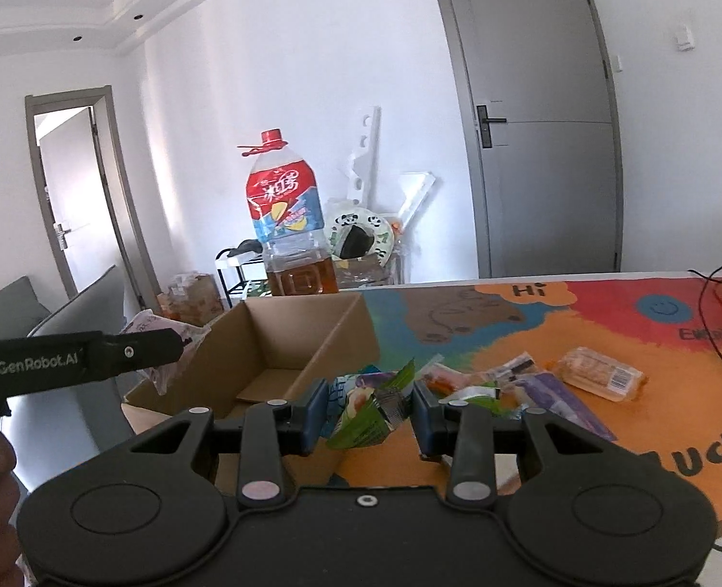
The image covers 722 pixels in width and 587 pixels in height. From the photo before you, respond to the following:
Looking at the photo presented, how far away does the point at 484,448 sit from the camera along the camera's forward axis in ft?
0.232

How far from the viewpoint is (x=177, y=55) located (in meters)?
1.947

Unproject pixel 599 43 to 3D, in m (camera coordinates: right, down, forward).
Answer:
(1.264, -1.356, 1.246)

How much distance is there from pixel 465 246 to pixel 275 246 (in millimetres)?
1640

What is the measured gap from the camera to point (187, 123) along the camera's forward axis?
214.8 centimetres

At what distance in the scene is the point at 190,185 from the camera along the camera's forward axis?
234.9 cm

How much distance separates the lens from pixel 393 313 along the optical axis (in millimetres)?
539

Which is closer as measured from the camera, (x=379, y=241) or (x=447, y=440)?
(x=447, y=440)

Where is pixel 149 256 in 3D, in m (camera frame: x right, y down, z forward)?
(-1.718, -0.308, 2.552)

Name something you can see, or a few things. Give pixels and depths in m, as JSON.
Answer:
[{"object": "table mat", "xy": [501, 331], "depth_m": 0.435}, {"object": "green snack packet", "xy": [368, 409], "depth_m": 0.121}]

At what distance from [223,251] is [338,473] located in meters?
2.286

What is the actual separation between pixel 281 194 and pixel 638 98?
5.551 ft

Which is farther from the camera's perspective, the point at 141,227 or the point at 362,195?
the point at 141,227

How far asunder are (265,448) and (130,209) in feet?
9.740

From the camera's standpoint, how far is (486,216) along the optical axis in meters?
1.877

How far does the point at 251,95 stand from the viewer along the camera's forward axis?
194.5cm

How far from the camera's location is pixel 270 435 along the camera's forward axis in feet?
0.255

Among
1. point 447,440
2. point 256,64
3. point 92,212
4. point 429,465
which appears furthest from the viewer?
point 92,212
